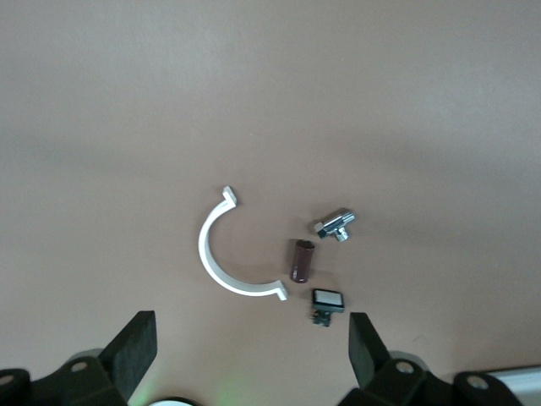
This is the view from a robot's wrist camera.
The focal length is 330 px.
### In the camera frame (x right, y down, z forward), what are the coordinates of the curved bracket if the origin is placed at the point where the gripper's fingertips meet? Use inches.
(-1.0, 2.8, 14.2)

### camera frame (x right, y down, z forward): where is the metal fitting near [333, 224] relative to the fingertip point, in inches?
(3.9, -1.4, 12.3)

